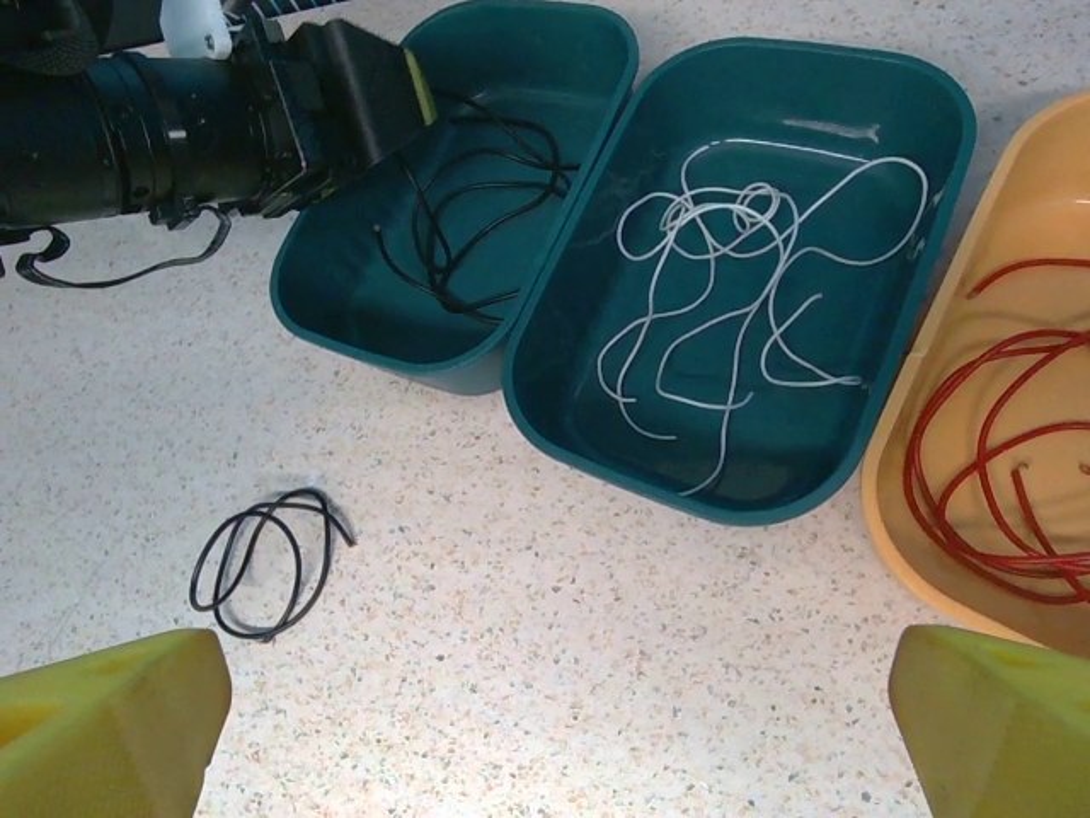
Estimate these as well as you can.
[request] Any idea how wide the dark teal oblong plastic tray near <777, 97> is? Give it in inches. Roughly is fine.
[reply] Close to 7 in.
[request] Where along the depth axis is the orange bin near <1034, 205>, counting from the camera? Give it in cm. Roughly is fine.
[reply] 33 cm.
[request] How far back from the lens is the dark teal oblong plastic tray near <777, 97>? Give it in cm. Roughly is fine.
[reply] Around 36 cm.
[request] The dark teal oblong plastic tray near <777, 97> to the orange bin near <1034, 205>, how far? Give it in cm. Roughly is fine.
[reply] About 14 cm.
